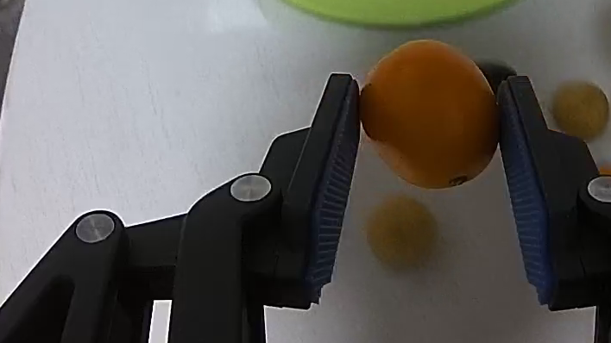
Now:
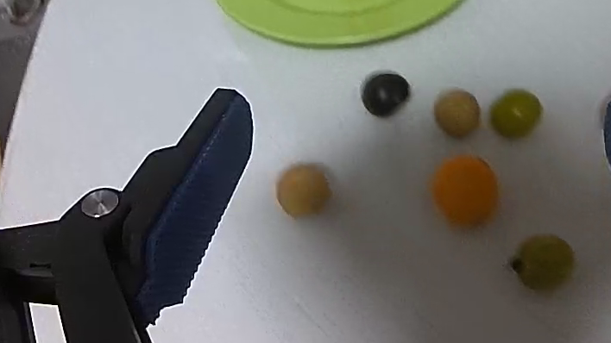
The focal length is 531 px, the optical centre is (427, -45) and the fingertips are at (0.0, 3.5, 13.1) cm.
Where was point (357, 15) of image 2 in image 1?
out of view
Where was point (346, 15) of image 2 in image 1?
out of view
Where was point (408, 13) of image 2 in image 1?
out of view
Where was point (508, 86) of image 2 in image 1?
out of view
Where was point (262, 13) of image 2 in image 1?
out of view
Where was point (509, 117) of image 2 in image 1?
out of view
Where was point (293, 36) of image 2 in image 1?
[347, 13]
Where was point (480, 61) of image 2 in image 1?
[584, 42]
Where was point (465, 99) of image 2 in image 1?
[593, 92]
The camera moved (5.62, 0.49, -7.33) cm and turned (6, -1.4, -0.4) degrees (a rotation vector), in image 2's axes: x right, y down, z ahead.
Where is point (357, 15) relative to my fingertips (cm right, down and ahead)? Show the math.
In image 1: out of view, so can't triangulate
Depth by eye ~ 35.5 cm
Right of the camera = (x - centre x) * depth / focal length = (357 - 427) * 35.5 / 531 = -4.7 cm
Down from the camera = (y - centre y) * depth / focal length = (15 - (-45)) * 35.5 / 531 = 4.0 cm
From the fingertips = (right, down, depth) - fingertips = (-4.7, 4.0, 35.5) - (0.0, 3.5, 13.1) = (-4.7, 0.5, 22.4) cm
Between the fingers? no
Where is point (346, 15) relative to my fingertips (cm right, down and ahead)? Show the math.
In image 1: out of view, so can't triangulate
Depth by eye ~ 35.7 cm
Right of the camera = (x - centre x) * depth / focal length = (346 - 427) * 35.7 / 531 = -5.4 cm
Down from the camera = (y - centre y) * depth / focal length = (15 - (-45)) * 35.7 / 531 = 4.0 cm
From the fingertips = (right, down, depth) - fingertips = (-5.4, 4.0, 35.7) - (0.0, 3.5, 13.1) = (-5.4, 0.5, 22.6) cm
Between the fingers? no
